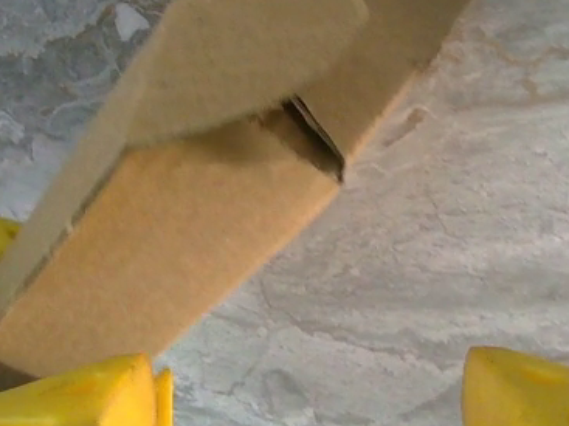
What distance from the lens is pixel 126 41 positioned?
0.991 ft

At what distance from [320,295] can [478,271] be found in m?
0.084

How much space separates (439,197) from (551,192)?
0.146 feet

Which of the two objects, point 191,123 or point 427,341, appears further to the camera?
point 427,341

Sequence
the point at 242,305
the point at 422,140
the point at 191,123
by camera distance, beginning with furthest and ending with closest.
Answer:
the point at 242,305 > the point at 422,140 > the point at 191,123

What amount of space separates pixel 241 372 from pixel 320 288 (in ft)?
0.305

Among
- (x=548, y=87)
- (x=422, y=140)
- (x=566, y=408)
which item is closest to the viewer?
(x=566, y=408)

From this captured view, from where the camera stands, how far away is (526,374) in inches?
3.26

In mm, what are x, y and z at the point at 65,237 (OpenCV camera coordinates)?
(-40, 4, 113)

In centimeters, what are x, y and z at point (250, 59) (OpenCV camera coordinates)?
(-0.6, -2.6, 9.9)

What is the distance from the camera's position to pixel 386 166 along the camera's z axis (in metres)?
0.258

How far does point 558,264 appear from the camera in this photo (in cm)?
23.8

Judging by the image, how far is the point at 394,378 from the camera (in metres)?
0.309

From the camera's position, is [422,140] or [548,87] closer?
[548,87]

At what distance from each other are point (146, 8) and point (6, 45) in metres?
0.115

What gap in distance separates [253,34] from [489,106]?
149 millimetres

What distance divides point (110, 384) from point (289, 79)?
0.171ft

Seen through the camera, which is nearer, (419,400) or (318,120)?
(318,120)

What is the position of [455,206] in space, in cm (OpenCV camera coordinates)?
(7.1, -0.3, 25.1)

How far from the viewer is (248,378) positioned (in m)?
0.368

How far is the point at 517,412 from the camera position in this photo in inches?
2.90

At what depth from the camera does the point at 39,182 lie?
39.1 centimetres

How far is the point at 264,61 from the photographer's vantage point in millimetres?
99
